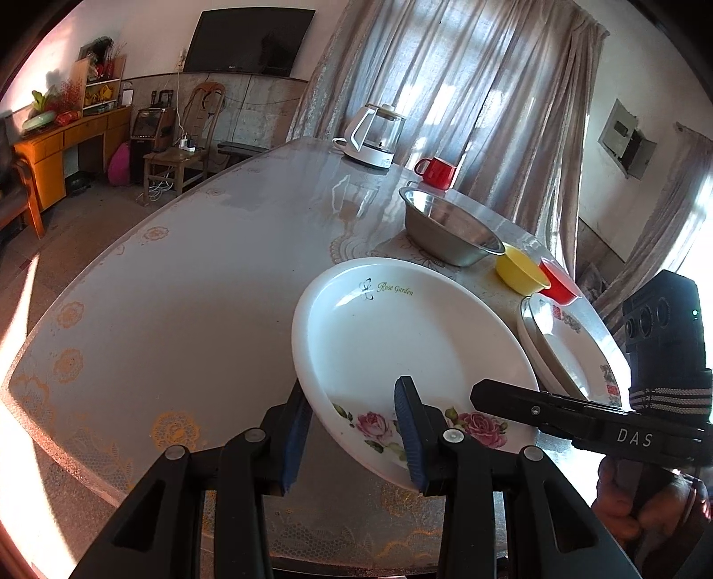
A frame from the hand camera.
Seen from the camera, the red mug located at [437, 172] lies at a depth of 0.711 meters.
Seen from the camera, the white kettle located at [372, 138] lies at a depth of 0.615 meters.
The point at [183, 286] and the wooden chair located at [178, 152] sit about 2.091 meters from each other.
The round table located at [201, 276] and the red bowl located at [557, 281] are 0.517 meters apart.
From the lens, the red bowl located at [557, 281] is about 0.383 meters away.
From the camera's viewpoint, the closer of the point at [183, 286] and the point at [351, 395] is the point at [351, 395].
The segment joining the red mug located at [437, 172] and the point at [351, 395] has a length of 0.777 meters.
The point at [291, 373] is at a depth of 0.163 meters.
